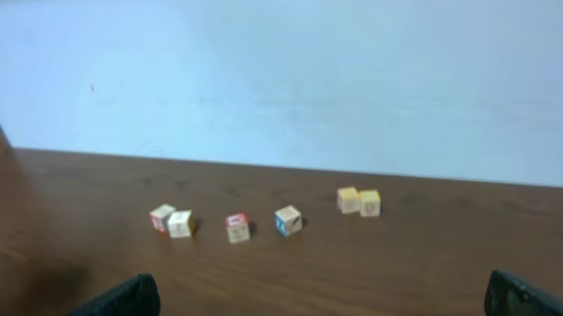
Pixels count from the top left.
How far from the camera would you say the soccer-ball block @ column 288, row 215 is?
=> Close to 0.492 m.
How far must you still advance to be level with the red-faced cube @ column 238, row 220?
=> Looks like 0.345 m.
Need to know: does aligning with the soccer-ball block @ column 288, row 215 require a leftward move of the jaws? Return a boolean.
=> True
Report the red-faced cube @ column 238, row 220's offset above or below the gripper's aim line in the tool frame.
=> The gripper's vertical error to the red-faced cube @ column 238, row 220, expressed in its own frame, is 0.187 m down.
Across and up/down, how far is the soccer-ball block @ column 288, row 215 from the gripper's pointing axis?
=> The alignment correction needed for the soccer-ball block @ column 288, row 215 in the gripper frame is 0.043 m left and 0.182 m down.
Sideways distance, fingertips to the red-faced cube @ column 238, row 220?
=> 0.116 m left to line up with the red-faced cube @ column 238, row 220.
